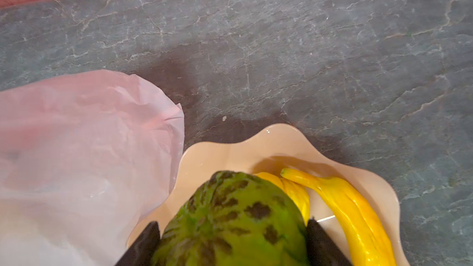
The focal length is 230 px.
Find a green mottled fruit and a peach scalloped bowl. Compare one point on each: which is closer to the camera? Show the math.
Green mottled fruit: at (229, 263), depth ≈ 6.9 cm
Peach scalloped bowl: at (278, 148), depth ≈ 23.3 cm
Comparison: 6.9 < 23.3
Closer: green mottled fruit
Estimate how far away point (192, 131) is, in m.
0.32
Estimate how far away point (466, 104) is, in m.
0.26
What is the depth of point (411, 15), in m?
0.31
